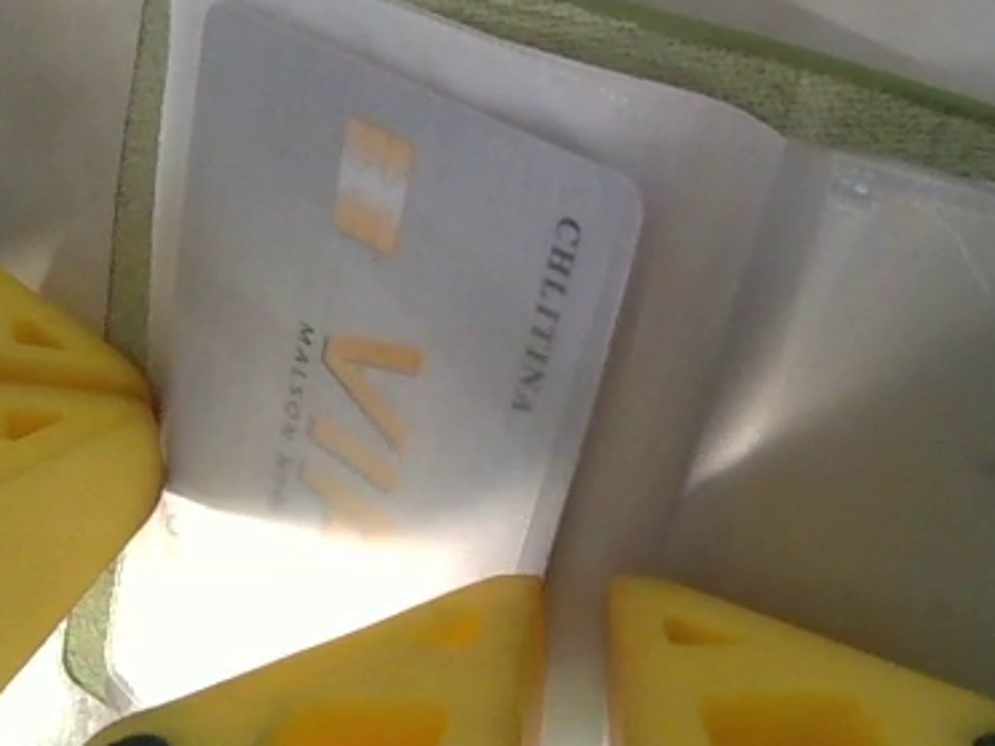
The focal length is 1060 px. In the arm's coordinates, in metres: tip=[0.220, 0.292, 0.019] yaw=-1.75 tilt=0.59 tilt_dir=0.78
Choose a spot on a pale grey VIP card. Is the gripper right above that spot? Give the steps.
Pale grey VIP card: at (405, 266)
Going straight down, the gripper lands at: (606, 600)
Error right in the image ~ -0.023 m
Error up in the image ~ 0.030 m
Image right, in the arm's axes = (cos(yaw), sin(yaw)) = (cos(-1.75), sin(-1.75)) = (-0.178, -0.984)
Image up, in the arm's axes = (-sin(yaw), cos(yaw)) = (0.984, -0.178)
Move = error right * image right + error up * image up = -0.023 * (-0.178, -0.984) + 0.030 * (0.984, -0.178) = (0.034, 0.017) m
New position = tip + move = (0.220, 0.292) + (0.034, 0.017) = (0.254, 0.309) m
Distance to move = sqrt(0.034**2 + 0.017**2) = 0.038 m
Lined up (within 0.02 m)? 0.038 >= 0.02, so no
